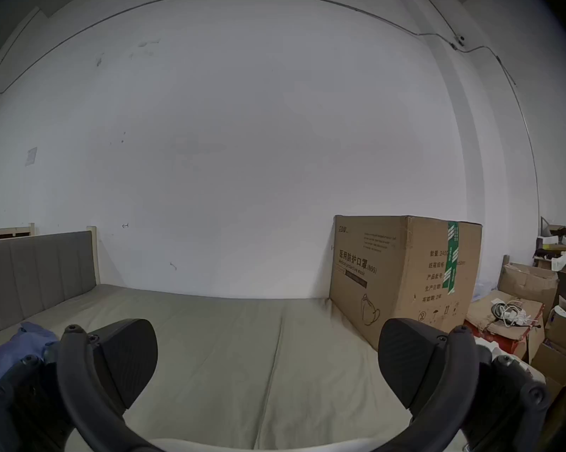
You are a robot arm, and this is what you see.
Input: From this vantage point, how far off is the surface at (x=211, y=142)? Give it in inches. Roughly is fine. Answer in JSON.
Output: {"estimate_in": 41}
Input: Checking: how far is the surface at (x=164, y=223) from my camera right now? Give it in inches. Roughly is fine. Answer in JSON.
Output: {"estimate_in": 40}
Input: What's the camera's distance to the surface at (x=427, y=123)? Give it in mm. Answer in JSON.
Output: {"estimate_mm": 1225}
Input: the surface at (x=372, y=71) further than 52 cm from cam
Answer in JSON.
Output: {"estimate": true}
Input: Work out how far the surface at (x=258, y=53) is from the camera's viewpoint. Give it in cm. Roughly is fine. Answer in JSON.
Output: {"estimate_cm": 103}
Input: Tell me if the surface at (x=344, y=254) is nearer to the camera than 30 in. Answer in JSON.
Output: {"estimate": false}
